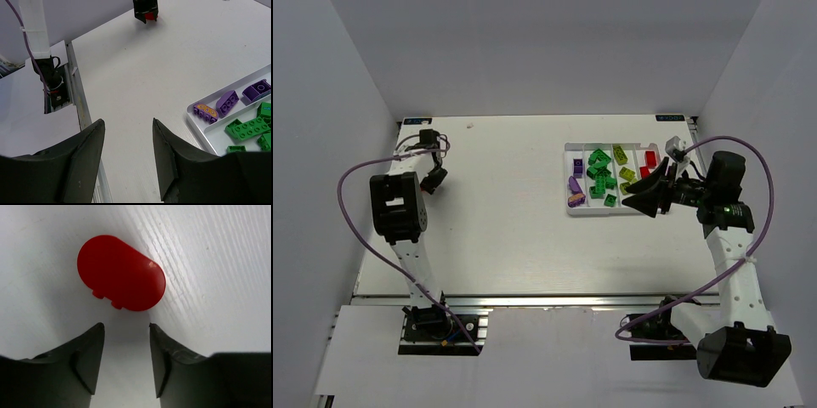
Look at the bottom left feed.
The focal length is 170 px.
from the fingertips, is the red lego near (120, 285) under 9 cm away yes
